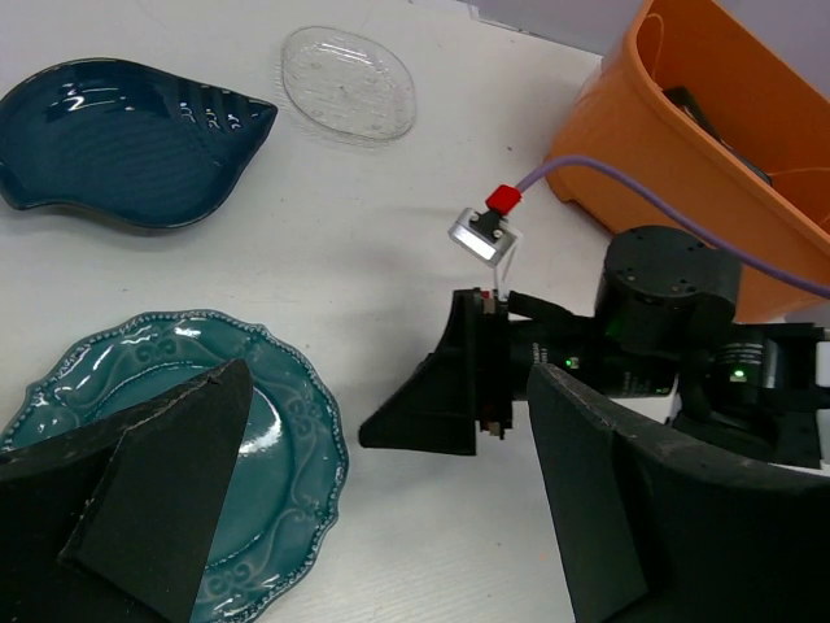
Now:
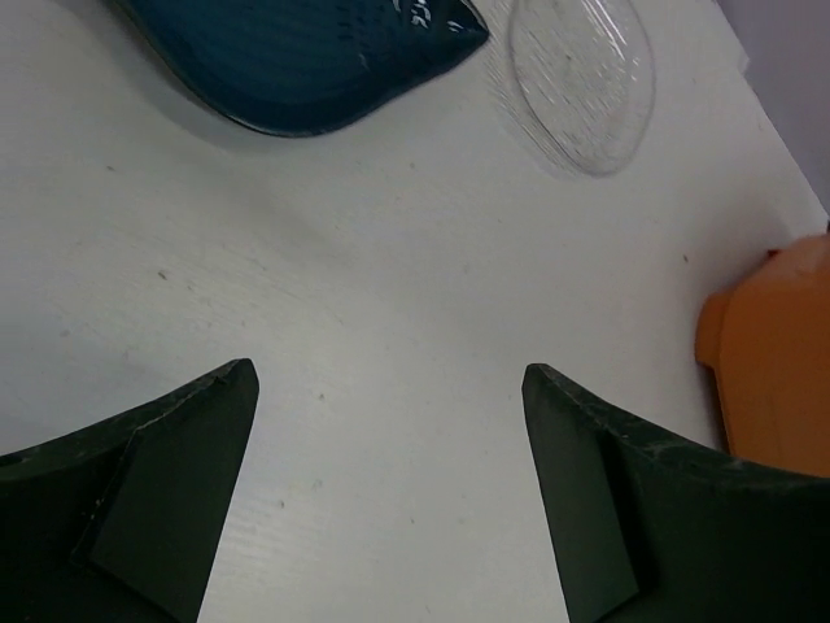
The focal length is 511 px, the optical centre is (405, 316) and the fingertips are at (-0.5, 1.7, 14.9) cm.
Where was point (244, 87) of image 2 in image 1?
[165, 211]
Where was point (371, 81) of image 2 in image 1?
[227, 170]
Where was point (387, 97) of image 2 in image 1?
[239, 172]
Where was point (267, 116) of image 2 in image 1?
[183, 216]
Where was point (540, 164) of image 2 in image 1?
[362, 154]
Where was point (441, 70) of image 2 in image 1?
[262, 141]
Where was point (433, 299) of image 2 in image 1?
[343, 261]
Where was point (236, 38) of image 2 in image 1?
[147, 192]
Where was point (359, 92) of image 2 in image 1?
[224, 179]
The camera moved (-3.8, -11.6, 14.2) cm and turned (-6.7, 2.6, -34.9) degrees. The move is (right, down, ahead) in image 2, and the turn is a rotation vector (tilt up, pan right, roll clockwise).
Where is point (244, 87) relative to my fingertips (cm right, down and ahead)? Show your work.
In image 1: (165, 211)
Lens distortion: small
Corrected for the turn = (165, 211) rotated by (6.7, -2.6, 34.9) degrees = (255, 12)
Parallax in y = 12 - 87 = -75 px
Pixels from centre = 12 - 316 = -304 px
Depth = (focal length * move down - pixels from centre * move ahead) / parallax = (511 * (-11.6) - (-304) * 14.2) / (-75) = (-5927.6 - (-4316.8)) / (-75) = -1610.8 / (-75) = 21.5 cm
Right of the camera = (x - centre x) * depth / focal length = (244 - 405) * 21.5 / 511 = -6.8 cm
Down from the camera = (y - centre y) * depth / focal length = (87 - 316) * 21.5 / 511 = -9.6 cm
Offset = (right, down, depth) - fingertips = (-6.8, -9.6, 21.5) - (-0.5, 1.7, 14.9) = (-6.3, -11.3, 6.6) cm
Between the fingers? no
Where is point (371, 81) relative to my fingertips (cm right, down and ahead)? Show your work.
In image 1: (227, 170)
Lens distortion: small
Corrected for the turn = (227, 170) rotated by (6.7, -2.6, 34.9) degrees = (334, 15)
Parallax in y = 15 - 81 = -66 px
Pixels from centre = 15 - 316 = -301 px
Depth = (focal length * move down - pixels from centre * move ahead) / parallax = (511 * (-11.6) - (-301) * 14.2) / (-66) = (-5927.6 - (-4274.2)) / (-66) = -1653.4 / (-66) = 25.1 cm
Right of the camera = (x - centre x) * depth / focal length = (371 - 405) * 25.1 / 511 = -1.7 cm
Down from the camera = (y - centre y) * depth / focal length = (81 - 316) * 25.1 / 511 = -11.5 cm
Offset = (right, down, depth) - fingertips = (-1.7, -11.5, 25.1) - (-0.5, 1.7, 14.9) = (-1.2, -13.2, 10.2) cm
Between the fingers? no
